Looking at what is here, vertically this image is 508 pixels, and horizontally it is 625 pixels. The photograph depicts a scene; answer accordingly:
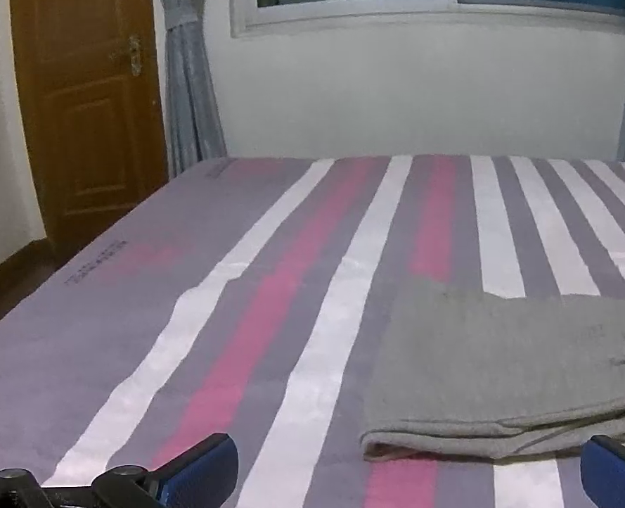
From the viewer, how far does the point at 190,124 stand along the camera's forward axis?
202.9 centimetres

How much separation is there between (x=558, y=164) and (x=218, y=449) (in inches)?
52.22

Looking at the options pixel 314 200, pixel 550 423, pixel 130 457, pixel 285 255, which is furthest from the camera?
pixel 314 200

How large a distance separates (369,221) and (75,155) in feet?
6.400

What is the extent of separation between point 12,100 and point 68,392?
7.754ft

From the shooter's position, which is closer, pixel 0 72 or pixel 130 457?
pixel 130 457

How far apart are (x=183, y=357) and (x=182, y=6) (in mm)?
1728

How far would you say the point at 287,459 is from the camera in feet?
1.394

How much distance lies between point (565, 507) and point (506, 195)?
776mm

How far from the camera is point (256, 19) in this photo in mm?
2026

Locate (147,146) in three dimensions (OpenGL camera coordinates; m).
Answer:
(-0.755, 0.487, -2.252)

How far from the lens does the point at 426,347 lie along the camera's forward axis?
49.6 cm

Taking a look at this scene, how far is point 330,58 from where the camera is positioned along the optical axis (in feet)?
6.552

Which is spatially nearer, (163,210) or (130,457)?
(130,457)

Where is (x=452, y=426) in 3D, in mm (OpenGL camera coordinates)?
(113, -141, -403)

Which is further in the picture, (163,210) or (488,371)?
(163,210)

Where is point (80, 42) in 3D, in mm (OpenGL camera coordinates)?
(-1107, 982, -2116)

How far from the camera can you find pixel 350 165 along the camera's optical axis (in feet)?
4.388

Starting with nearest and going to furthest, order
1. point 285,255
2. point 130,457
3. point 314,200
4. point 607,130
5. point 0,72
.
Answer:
point 130,457 → point 285,255 → point 314,200 → point 607,130 → point 0,72

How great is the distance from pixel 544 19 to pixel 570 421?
189.3 centimetres

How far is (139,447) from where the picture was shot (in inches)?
17.85

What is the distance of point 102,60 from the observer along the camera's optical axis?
213.5 cm

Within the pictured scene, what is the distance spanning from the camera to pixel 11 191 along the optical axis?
2407 millimetres
